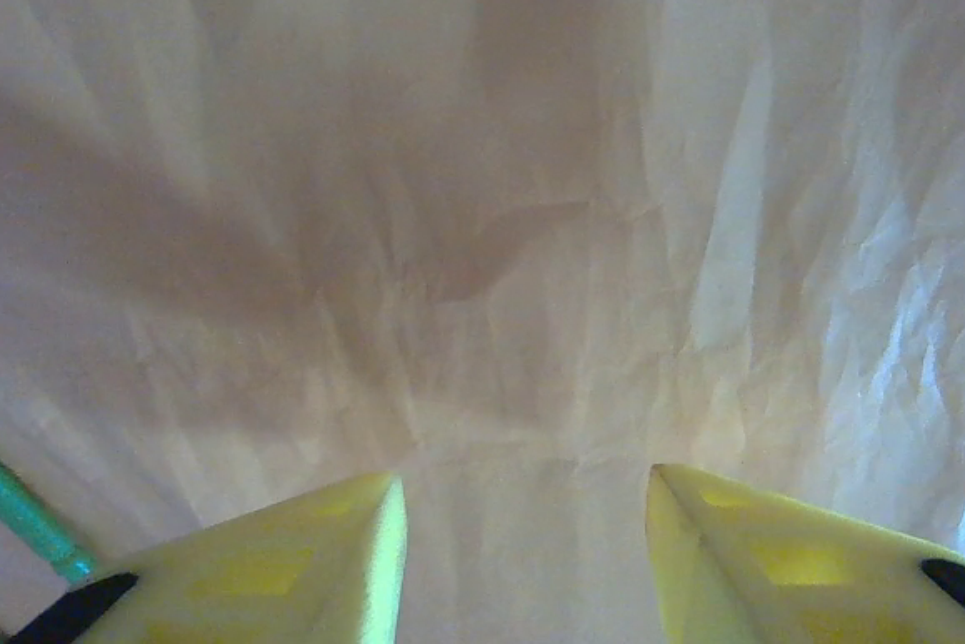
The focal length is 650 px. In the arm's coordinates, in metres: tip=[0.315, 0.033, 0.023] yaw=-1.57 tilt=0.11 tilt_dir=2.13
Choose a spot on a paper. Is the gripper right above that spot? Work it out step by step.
Paper: at (507, 176)
Going straight down, the gripper lands at: (532, 438)
Offset right in the picture ≈ -0.003 m
Offset up in the picture ≈ 0.045 m
Picture right, in the arm's axes = (cos(yaw), sin(yaw)) = (cos(-1.57), sin(-1.57)) = (0.001, -1.000)
Picture up, in the arm's axes = (-sin(yaw), cos(yaw)) = (1.000, 0.001)
Move = offset right * picture right + offset up * picture up = -0.003 * (0.001, -1.000) + 0.045 * (1.000, 0.001) = (0.045, 0.003) m
New position = tip + move = (0.315, 0.033) + (0.045, 0.003) = (0.360, 0.036) m
Distance to move = sqrt(0.045^2 + 0.003^2) = 0.045 m
Lined up (within 0.02 m)? 0.045 >= 0.02, so no
